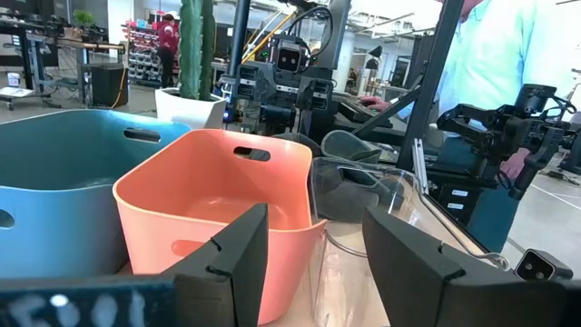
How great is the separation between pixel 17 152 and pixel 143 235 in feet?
0.930

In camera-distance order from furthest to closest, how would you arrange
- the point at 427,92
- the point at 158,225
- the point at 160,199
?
the point at 427,92 → the point at 160,199 → the point at 158,225

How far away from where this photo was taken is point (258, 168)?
48.1 cm

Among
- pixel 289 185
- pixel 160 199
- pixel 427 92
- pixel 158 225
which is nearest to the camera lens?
pixel 158 225

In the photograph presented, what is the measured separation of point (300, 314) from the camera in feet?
0.927

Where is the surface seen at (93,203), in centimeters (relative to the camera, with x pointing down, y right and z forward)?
(3.3, -18.3, 26.6)

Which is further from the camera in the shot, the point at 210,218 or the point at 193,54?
the point at 193,54

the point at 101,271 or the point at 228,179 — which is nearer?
the point at 101,271

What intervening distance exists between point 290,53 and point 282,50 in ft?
0.048

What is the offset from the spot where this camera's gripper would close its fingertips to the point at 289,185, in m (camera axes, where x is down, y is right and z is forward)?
(0.011, -0.016, 0.362)

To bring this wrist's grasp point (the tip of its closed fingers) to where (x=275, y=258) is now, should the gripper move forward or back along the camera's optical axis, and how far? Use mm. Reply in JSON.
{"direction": "forward", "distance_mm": 138}

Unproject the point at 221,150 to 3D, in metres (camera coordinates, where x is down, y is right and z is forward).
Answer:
(-0.027, -0.116, 0.481)

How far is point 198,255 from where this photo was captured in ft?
0.219

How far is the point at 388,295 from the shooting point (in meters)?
0.085

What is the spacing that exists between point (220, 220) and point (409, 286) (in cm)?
37.0

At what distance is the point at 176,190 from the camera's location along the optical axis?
1.296 ft

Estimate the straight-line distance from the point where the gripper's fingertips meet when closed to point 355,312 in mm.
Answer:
231

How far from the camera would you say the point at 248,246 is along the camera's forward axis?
7.2cm

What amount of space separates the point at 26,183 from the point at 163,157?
202 mm

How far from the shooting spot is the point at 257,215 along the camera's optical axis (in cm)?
9.4

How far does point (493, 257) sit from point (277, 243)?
337mm

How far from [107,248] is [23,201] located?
85 millimetres

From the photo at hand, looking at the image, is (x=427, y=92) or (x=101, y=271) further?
(x=427, y=92)

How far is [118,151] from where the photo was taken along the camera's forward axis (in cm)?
50.1

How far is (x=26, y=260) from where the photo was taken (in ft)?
0.863

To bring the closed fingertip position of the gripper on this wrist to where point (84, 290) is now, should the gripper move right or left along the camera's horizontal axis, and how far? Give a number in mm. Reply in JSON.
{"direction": "left", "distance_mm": 35}

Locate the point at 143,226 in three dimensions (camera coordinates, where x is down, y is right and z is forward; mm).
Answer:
(46, -115, 226)
